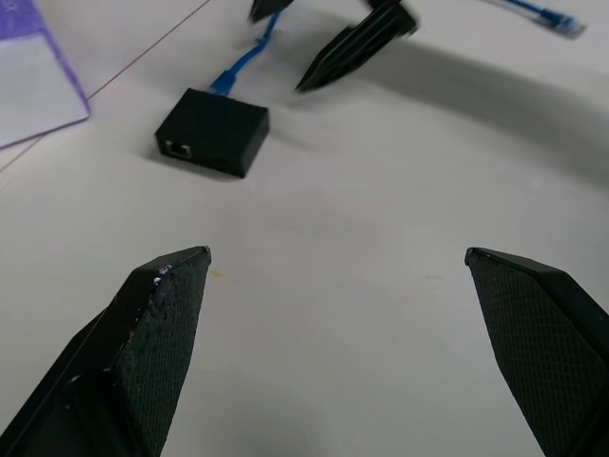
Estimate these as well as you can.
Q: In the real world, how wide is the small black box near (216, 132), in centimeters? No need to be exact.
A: about 6 centimeters
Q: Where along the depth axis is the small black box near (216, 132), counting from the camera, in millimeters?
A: about 220 millimeters
